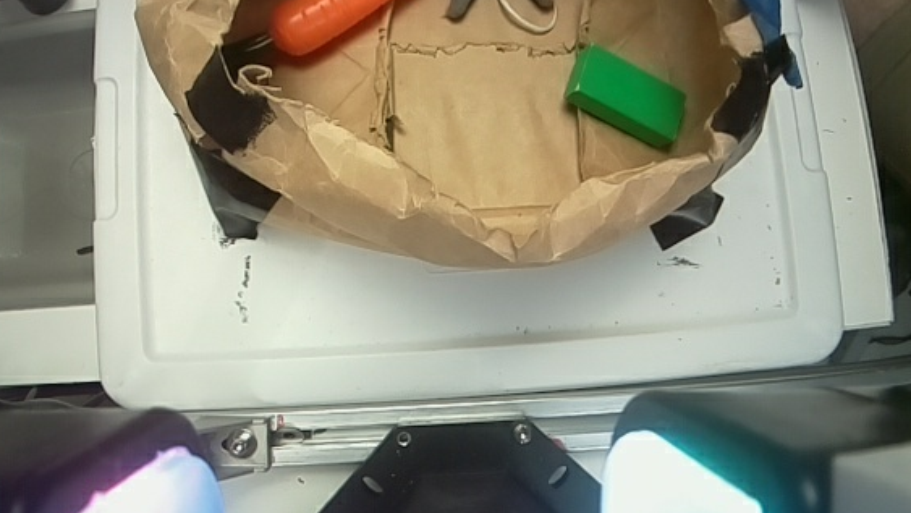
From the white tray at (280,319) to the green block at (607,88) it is 210 millimetres.
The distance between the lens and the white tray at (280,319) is 291 millimetres.
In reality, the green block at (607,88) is 32 millimetres wide.
